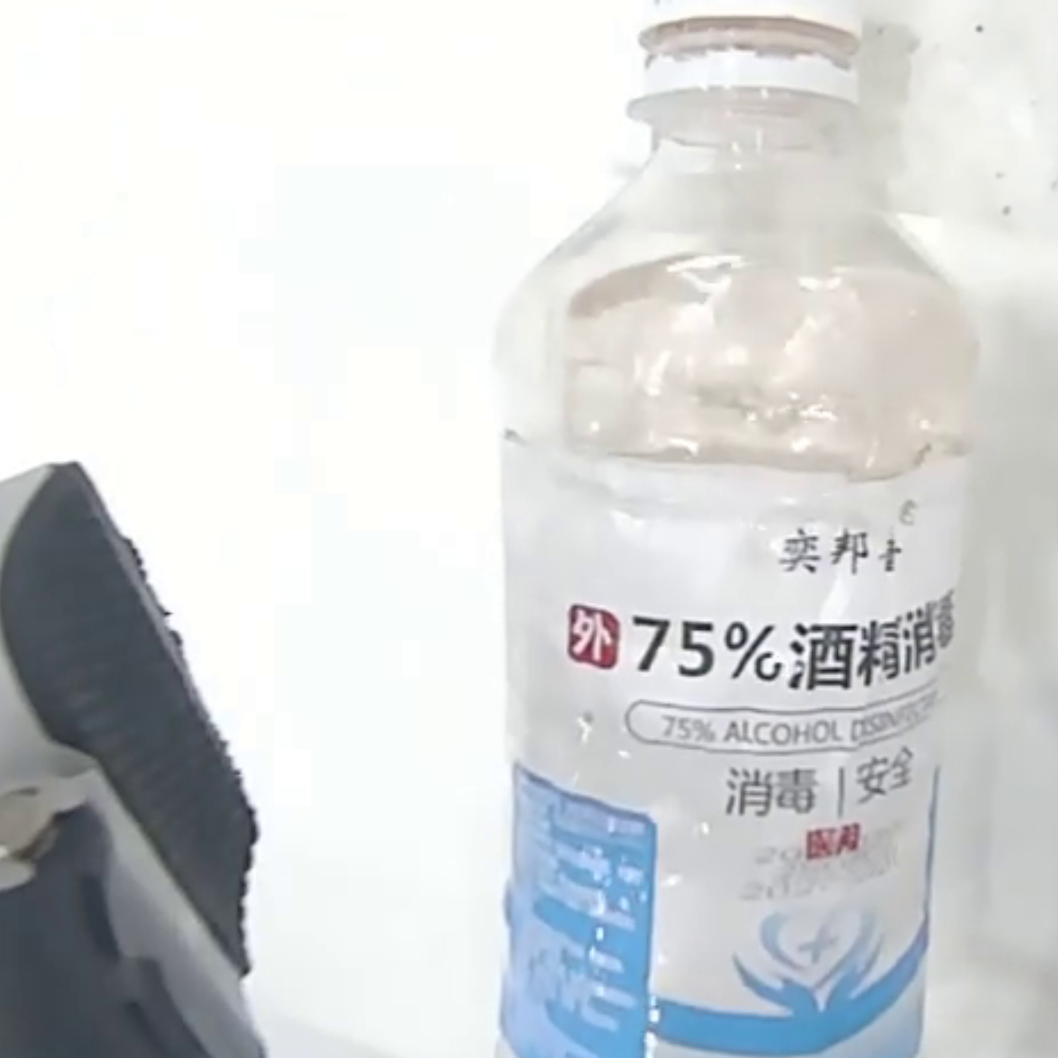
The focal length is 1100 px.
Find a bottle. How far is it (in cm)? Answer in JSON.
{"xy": [739, 371], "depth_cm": 12.5}
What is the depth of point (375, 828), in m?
0.219
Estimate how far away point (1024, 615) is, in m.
0.179
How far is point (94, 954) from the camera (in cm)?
7.6
